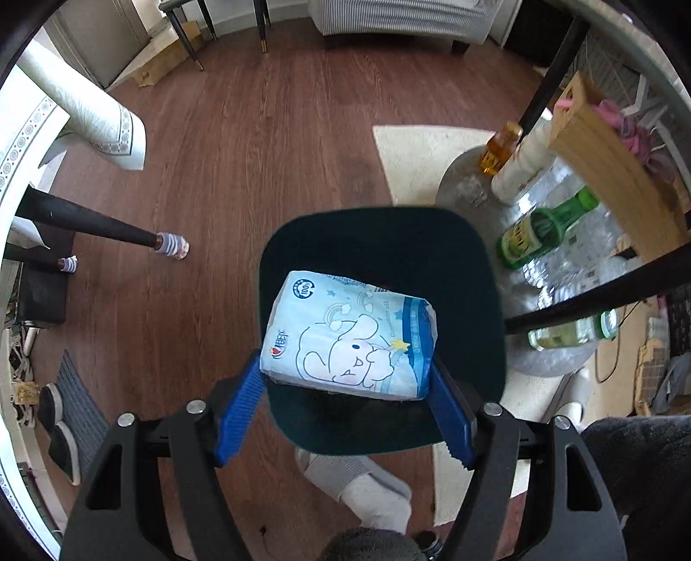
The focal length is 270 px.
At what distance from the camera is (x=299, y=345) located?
107mm

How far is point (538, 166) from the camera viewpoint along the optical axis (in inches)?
11.43

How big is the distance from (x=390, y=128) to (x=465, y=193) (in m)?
0.332

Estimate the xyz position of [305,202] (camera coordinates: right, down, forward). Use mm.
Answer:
(-83, -183, 560)

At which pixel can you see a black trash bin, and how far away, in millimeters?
(389, 246), 328 millimeters

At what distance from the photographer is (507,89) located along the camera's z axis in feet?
2.266

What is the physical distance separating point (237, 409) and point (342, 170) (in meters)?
0.593

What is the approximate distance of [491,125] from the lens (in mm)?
627

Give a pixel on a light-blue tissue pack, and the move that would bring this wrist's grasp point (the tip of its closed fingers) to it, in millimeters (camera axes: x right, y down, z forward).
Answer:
[350, 337], offset (3, -13, -20)

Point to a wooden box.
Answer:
(613, 173)

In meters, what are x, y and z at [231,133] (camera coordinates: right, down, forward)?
(-0.320, -0.435, 0.622)

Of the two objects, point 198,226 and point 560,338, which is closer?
point 560,338

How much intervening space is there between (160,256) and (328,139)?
51.6 cm

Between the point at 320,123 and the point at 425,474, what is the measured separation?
879 mm

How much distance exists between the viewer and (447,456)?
1.411 feet

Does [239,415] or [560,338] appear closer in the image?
[239,415]

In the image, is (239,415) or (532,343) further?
(532,343)

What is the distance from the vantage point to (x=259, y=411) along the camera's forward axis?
0.462 m

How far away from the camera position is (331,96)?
2.123 feet

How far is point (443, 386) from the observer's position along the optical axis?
3.37 inches
